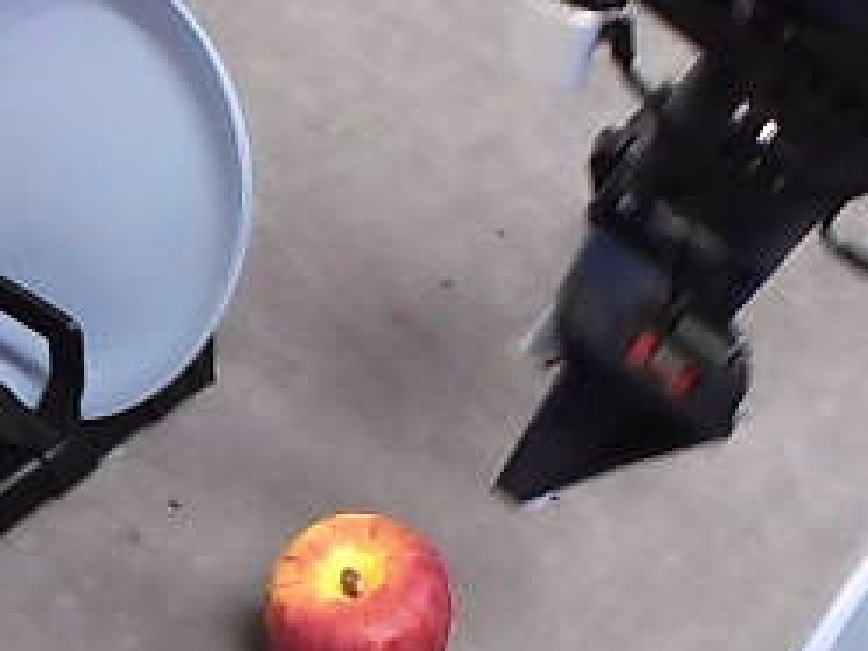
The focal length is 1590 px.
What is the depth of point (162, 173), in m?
0.652
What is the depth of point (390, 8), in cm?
95.7
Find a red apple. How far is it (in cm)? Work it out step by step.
Pixel: (358, 586)
Opposite edges: (267, 617), (449, 617)
Size in the image = 449 − 267 = 182 px
Physical size ≈ 6.7 cm
Distance from the camera = focal length × physical size ÷ size in the image = 1590 × 6.7 ÷ 182 = 58.5 cm
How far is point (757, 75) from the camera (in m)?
0.447
